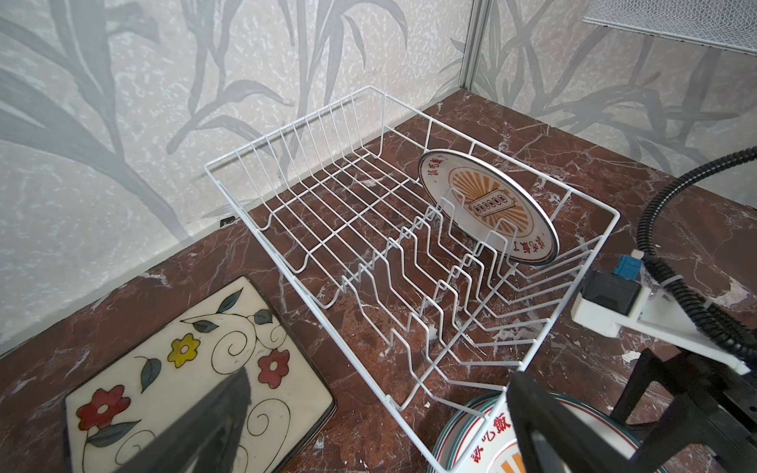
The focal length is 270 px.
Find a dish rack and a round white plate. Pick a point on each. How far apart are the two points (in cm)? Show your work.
Dish rack: at (422, 301), depth ≈ 37.7 cm
Round white plate: at (493, 204), depth ≈ 31.1 cm
Difference across the image ≈ 14.1 cm
Depth difference = 37.7 - 31.1 = 6.6 cm
Straight-line distance = √(difference across the image² + depth difference²) = √(14.1² + 6.6²) = 15.6 cm
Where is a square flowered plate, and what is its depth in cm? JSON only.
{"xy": [230, 334], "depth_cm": 32.6}
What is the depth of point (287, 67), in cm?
45.3
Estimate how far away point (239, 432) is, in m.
0.090
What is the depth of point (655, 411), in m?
0.293
